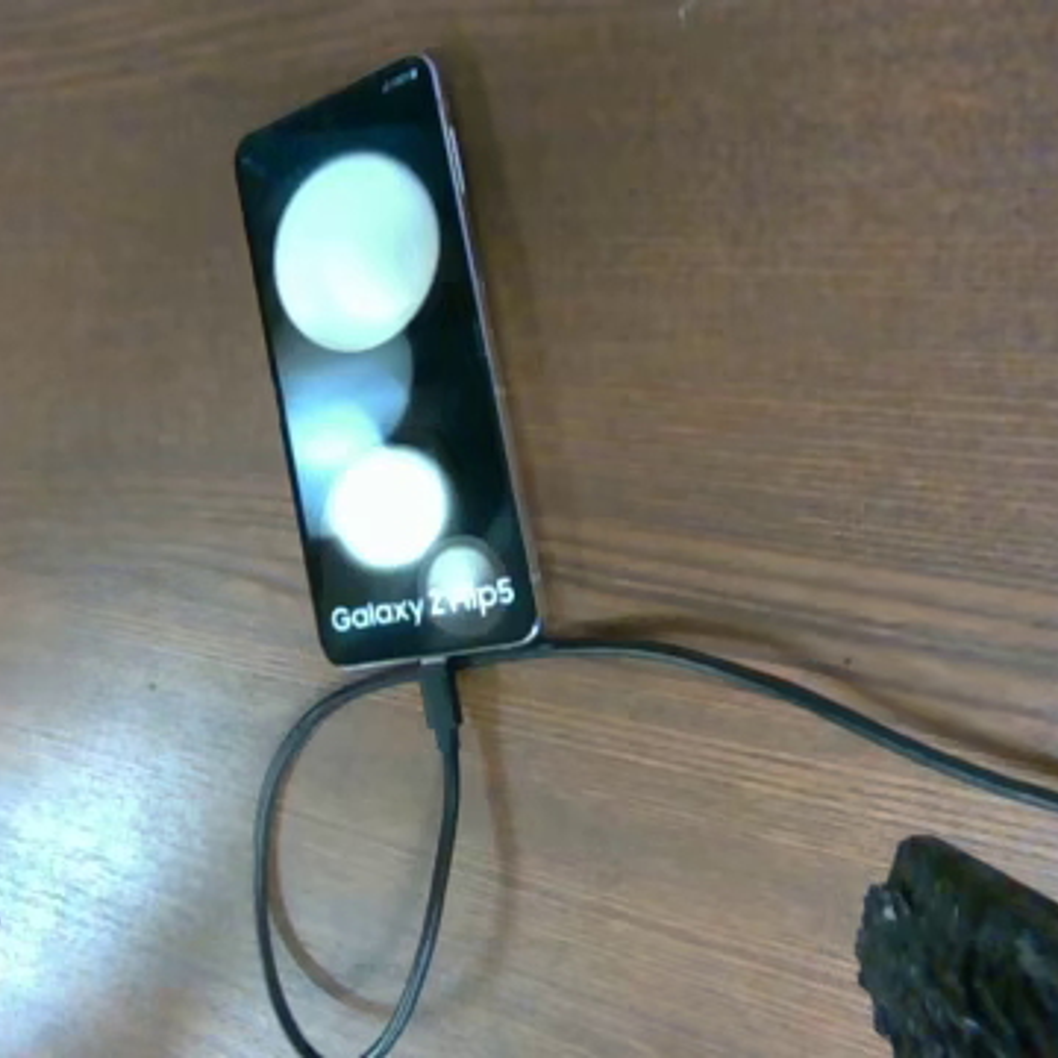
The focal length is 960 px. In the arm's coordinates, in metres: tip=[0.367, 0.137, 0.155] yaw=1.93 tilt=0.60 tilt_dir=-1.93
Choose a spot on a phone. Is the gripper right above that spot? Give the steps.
Phone: pixel (354, 186)
Where the gripper would land: (734, 640)
Offset right in the picture ≈ -0.106 m
Offset up in the picture ≈ 0.124 m
Picture right, in the arm's axes = (cos(yaw), sin(yaw)) = (cos(1.93), sin(1.93)) = (-0.352, 0.936)
Picture up, in the arm's axes = (-sin(yaw), cos(yaw)) = (-0.936, -0.352)
Move = offset right × picture right + offset up × picture up = -0.106 × (-0.352, 0.936) + 0.124 × (-0.936, -0.352) = (-0.079, -0.143) m
New position = tip + move = (0.367, 0.137) + (-0.079, -0.143) = (0.288, -0.006) m
Distance to move = √((-0.079)² + (-0.143)²) = 0.163 m
Lined up (within 0.02 m)? 0.163 ≥ 0.02, so no
